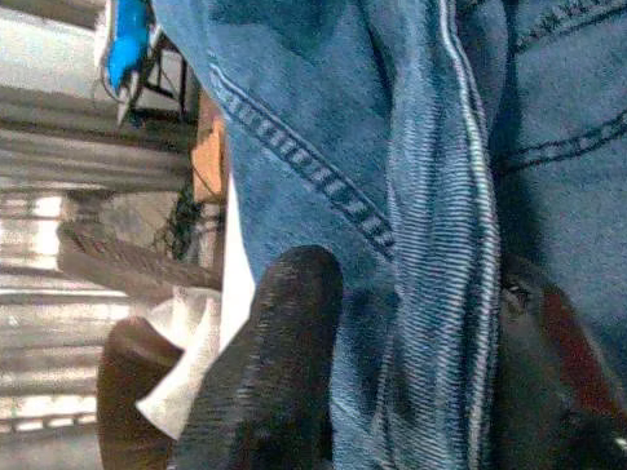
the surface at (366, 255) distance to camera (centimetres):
12.5
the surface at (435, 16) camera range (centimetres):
10.9
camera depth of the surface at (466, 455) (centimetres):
7.2
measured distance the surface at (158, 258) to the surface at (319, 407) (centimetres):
114.7
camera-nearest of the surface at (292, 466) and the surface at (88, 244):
surface at (292, 466)
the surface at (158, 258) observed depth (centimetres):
116.4
